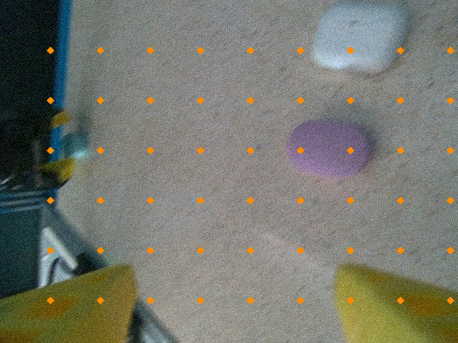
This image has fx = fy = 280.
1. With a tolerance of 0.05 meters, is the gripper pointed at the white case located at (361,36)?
no
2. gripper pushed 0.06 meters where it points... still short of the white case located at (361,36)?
yes
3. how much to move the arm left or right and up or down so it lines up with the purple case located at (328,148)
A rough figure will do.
right by 0.07 meters; up by 0.00 meters
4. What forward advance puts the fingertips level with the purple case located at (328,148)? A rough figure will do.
0.12 meters
